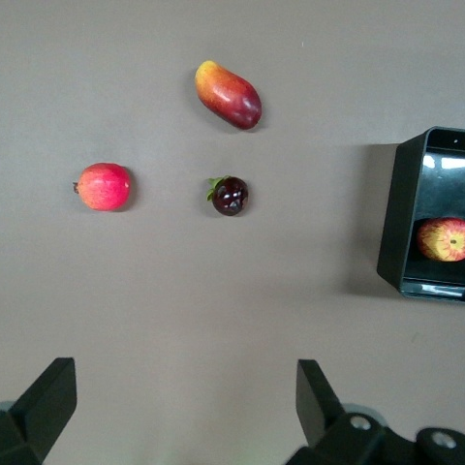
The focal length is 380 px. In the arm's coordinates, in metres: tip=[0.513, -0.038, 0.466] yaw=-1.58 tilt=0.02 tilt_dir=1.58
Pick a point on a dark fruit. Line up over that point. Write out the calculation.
Dark fruit: pixel (230, 195)
Going straight down, the gripper lands at: (209, 248)
Offset right in the image ≈ 0.033 m
Offset up in the image ≈ 0.088 m
Image right, in the arm's axes = (cos(yaw), sin(yaw)) = (cos(-1.58), sin(-1.58)) = (-0.009, -1.000)
Image up, in the arm's axes = (-sin(yaw), cos(yaw)) = (1.000, -0.009)
Move = offset right × image right + offset up × image up = 0.033 × (-0.009, -1.000) + 0.088 × (1.000, -0.009) = (0.088, -0.034) m
Target = tip + move = (0.513, -0.038) + (0.088, -0.034) = (0.601, -0.072) m
Length of the move = √(0.088² + (-0.034)²) = 0.094 m
Lined up to begin with (within 0.02 m)? 0.094 ≥ 0.02, so no
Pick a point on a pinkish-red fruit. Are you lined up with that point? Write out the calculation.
Pinkish-red fruit: pixel (104, 186)
Going straight down, the gripper lands at: (209, 248)
Offset right in the image ≈ -0.155 m
Offset up in the image ≈ 0.105 m
Image right, in the arm's axes = (cos(yaw), sin(yaw)) = (cos(-1.58), sin(-1.58)) = (-0.009, -1.000)
Image up, in the arm's axes = (-sin(yaw), cos(yaw)) = (1.000, -0.009)
Move = offset right × image right + offset up × image up = -0.155 × (-0.009, -1.000) + 0.105 × (1.000, -0.009) = (0.106, 0.154) m
Target = tip + move = (0.513, -0.038) + (0.106, 0.154) = (0.619, 0.116) m
Length of the move = √(0.106² + 0.154²) = 0.187 m
Lined up (within 0.02 m)? 0.187 ≥ 0.02, so no
